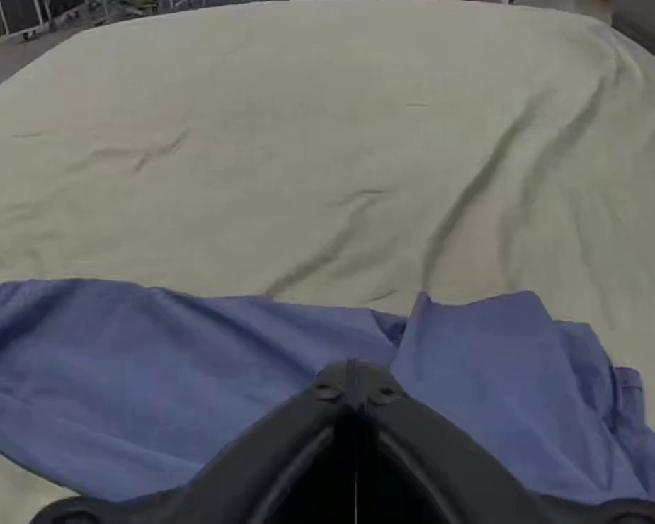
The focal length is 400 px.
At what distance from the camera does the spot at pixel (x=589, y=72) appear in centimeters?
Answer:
63.4 centimetres
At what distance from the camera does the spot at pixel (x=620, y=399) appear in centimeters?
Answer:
22.0 centimetres
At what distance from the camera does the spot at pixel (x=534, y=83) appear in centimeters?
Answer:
60.3 centimetres
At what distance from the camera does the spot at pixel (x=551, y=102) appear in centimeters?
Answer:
55.4 centimetres
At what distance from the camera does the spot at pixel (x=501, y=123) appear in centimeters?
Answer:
51.6 centimetres
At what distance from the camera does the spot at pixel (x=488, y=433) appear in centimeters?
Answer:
21.7 centimetres
